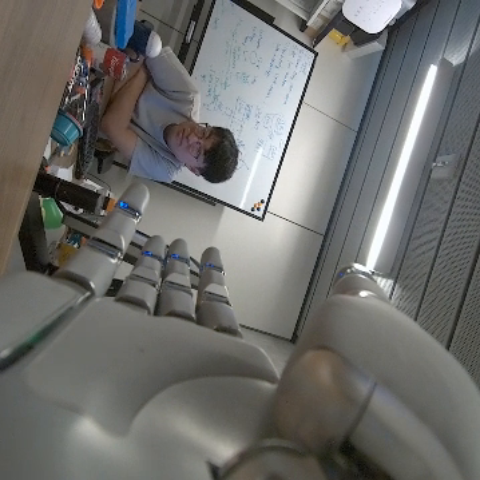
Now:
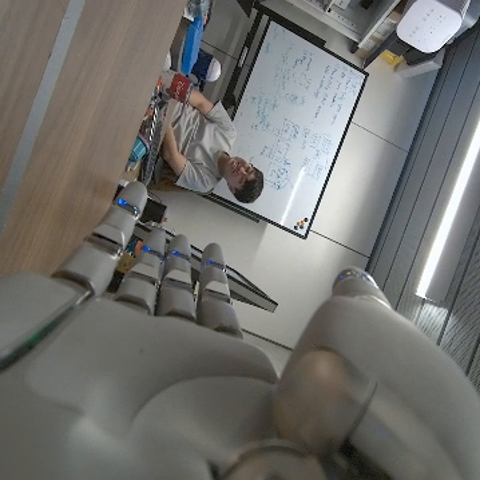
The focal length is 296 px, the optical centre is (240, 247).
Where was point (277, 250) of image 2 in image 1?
[235, 233]
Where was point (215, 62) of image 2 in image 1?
[155, 35]
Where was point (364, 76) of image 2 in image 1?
[313, 56]
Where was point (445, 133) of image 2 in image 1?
[390, 113]
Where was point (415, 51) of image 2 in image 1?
[360, 31]
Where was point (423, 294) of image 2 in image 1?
[371, 268]
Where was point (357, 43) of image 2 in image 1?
[306, 21]
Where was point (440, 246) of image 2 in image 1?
[385, 222]
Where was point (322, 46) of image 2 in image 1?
[272, 23]
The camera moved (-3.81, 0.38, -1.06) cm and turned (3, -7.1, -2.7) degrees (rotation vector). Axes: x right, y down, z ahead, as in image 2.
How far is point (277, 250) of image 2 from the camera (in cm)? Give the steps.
In image 1: (235, 233)
Lens distortion: small
Corrected for the turn = (235, 233) rotated by (-3, 7.1, 2.7) degrees = (272, 249)
Parallax in x = 272 - 277 = -5 px, too small to triangulate
Depth by eye: about 216.6 cm
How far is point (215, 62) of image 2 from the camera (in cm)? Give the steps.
In image 1: (155, 35)
Lens distortion: small, but non-square pixels can throw off triangulation
Depth by eye: about 99.5 cm
